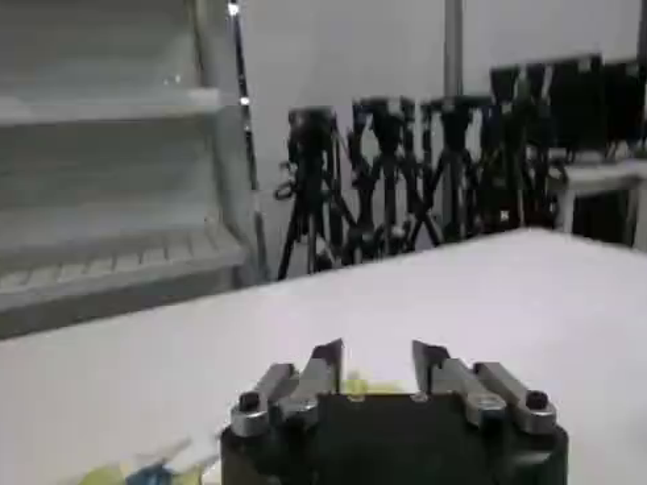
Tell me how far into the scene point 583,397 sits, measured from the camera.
33.3 centimeters
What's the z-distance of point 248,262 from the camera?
106.2 centimeters
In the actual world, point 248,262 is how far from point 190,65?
67.2 centimeters
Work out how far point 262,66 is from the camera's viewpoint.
154.7 centimeters
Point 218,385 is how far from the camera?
40.8 centimeters
